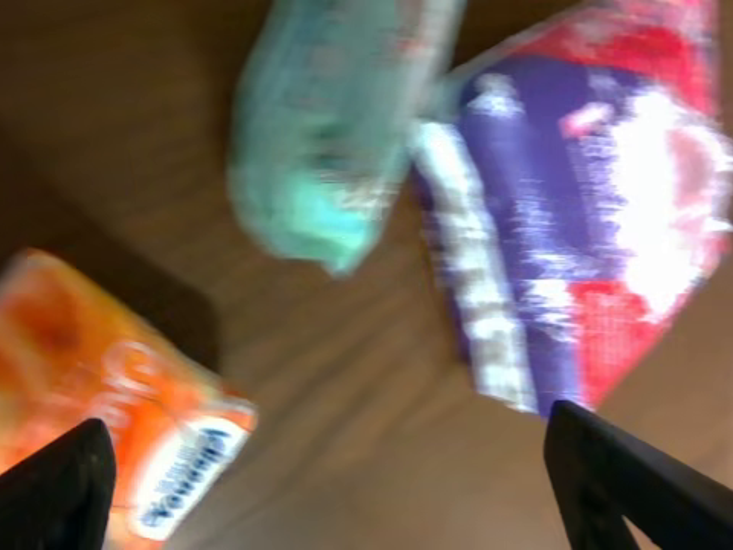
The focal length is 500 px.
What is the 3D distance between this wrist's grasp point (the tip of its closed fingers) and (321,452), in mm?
103

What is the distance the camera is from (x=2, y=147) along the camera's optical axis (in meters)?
0.114

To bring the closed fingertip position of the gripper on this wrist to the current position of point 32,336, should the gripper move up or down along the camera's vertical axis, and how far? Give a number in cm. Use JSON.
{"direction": "up", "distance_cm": 2.1}

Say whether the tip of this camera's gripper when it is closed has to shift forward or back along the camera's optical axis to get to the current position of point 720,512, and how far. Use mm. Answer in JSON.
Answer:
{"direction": "back", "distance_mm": 33}

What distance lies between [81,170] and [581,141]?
5.75 inches

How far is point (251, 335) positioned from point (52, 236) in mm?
68

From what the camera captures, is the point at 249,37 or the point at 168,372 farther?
the point at 249,37

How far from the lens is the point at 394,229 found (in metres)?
0.194

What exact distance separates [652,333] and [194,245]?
0.176 m

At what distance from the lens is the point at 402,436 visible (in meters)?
0.216

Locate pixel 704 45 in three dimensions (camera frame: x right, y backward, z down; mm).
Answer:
(124, -195, -85)

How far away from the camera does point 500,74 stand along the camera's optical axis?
0.149 meters

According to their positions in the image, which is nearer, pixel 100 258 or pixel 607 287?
pixel 100 258

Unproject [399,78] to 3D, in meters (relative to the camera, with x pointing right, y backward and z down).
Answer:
(0.008, -0.119, -0.047)

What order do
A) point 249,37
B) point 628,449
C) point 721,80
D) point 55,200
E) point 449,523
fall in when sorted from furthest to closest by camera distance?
1. point 721,80
2. point 449,523
3. point 249,37
4. point 55,200
5. point 628,449

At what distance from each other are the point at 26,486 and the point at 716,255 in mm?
426

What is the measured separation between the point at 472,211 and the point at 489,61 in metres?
0.045

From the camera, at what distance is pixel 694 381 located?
0.390 meters

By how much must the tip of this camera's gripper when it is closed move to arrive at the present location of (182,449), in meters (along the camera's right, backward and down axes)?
(-0.038, -0.031, 0.011)

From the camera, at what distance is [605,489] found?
81mm

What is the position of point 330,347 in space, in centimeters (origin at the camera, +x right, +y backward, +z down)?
(-1.4, -18.5, 2.7)

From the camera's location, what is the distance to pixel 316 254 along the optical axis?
14.1 centimetres

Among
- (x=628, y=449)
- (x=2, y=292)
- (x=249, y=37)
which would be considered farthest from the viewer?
(x=249, y=37)

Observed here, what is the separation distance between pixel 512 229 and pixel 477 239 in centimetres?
1.2

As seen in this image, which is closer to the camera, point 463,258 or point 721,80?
point 463,258

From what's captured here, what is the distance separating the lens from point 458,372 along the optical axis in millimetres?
231

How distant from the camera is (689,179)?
7.12 inches
